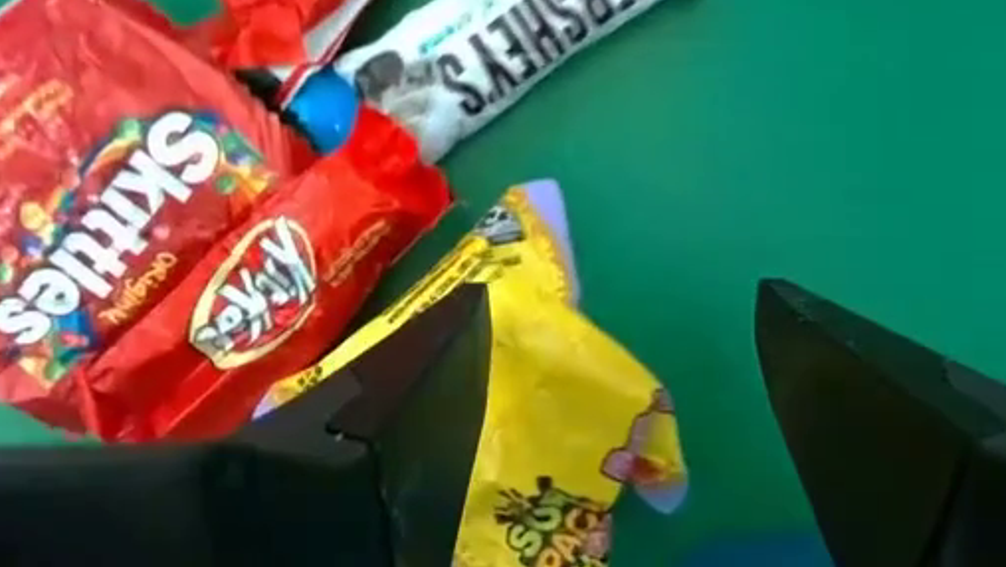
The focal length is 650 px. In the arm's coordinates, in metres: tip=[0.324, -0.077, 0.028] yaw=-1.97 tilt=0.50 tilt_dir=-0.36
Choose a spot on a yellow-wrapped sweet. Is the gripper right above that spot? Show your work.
Yellow-wrapped sweet: pixel (541, 421)
Spot straight below the gripper: (609, 316)
Error right in the image ~ -0.013 m
Error up in the image ~ -0.018 m
Image right, in the arm's axes = (cos(yaw), sin(yaw)) = (cos(-1.97), sin(-1.97)) = (-0.389, -0.921)
Image up, in the arm's axes = (-sin(yaw), cos(yaw)) = (0.921, -0.389)
Move = error right * image right + error up * image up = -0.013 * (-0.389, -0.921) + (-0.018) * (0.921, -0.389) = (-0.012, 0.019) m
New position = tip + move = (0.324, -0.077) + (-0.012, 0.019) = (0.312, -0.058) m
Length of the move = sqrt((-0.012)**2 + 0.019**2) = 0.022 m
Lined up (within 0.02 m)? 0.022 >= 0.02, so no
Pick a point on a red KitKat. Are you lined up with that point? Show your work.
Red KitKat: pixel (254, 302)
Spot straight below the gripper: (609, 316)
Error right in the image ~ -0.069 m
Error up in the image ~ 0.002 m
Image right, in the arm's axes = (cos(yaw), sin(yaw)) = (cos(-1.97), sin(-1.97)) = (-0.389, -0.921)
Image up, in the arm's axes = (-sin(yaw), cos(yaw)) = (0.921, -0.389)
Move = error right * image right + error up * image up = -0.069 * (-0.389, -0.921) + 0.002 * (0.921, -0.389) = (0.029, 0.063) m
New position = tip + move = (0.324, -0.077) + (0.029, 0.063) = (0.353, -0.014) m
Length of the move = sqrt(0.029**2 + 0.063**2) = 0.069 m
Lined up (within 0.02 m)? 0.069 >= 0.02, so no
